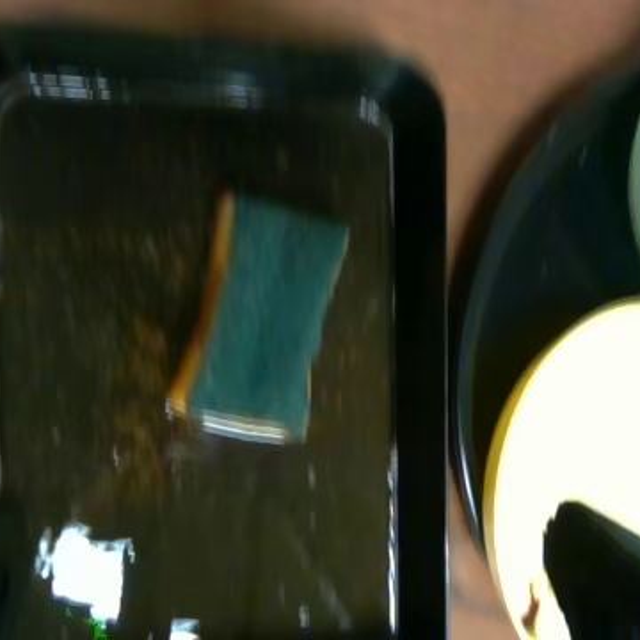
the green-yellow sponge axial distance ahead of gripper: 5.3 in.
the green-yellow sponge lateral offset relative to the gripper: 0.3 in to the left.
